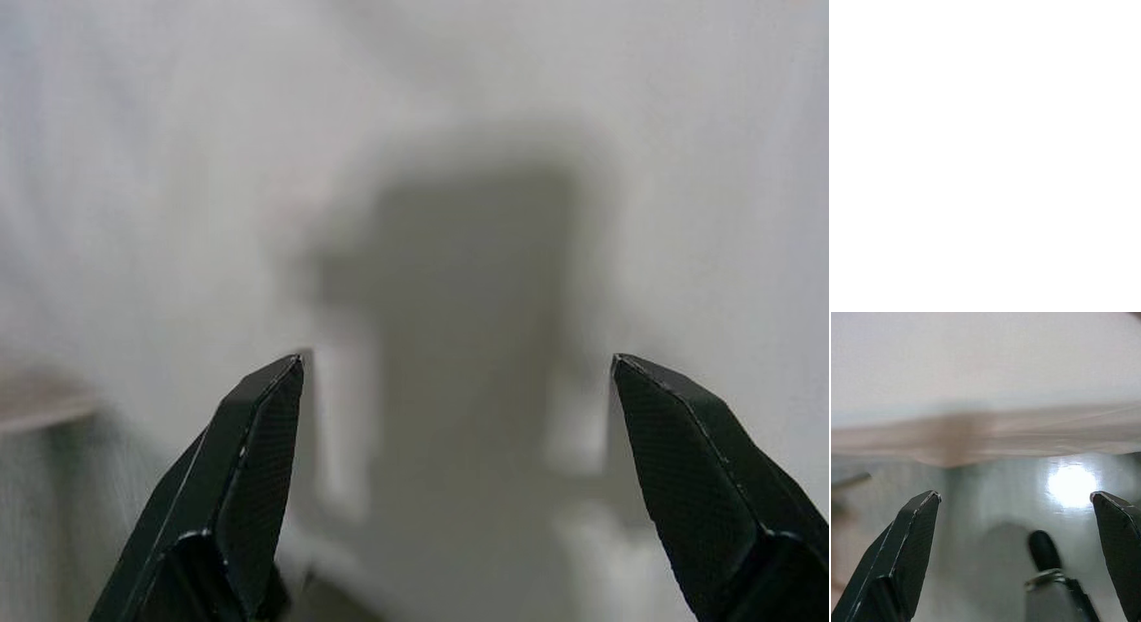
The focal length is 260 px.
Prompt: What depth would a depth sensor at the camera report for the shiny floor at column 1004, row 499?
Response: approximately 26.5 inches

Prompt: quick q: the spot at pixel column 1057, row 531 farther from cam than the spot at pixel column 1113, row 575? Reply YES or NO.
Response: YES

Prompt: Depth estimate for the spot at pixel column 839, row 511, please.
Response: approximately 35.2 inches

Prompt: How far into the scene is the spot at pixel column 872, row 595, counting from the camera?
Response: approximately 2.7 inches

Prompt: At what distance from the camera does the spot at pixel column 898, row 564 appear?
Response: approximately 2.8 inches

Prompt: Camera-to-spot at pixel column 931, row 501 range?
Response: approximately 4.1 inches

